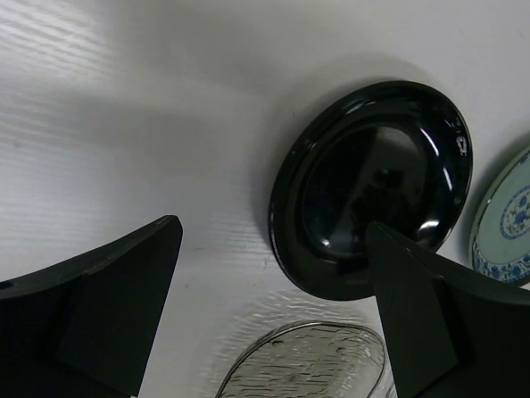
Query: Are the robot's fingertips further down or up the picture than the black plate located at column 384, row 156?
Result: down
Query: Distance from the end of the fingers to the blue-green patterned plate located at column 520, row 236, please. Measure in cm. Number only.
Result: 28.6
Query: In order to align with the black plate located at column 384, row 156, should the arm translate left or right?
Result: right
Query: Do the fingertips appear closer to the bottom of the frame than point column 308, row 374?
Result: no
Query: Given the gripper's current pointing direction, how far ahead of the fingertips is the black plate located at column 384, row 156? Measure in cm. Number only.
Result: 7.7
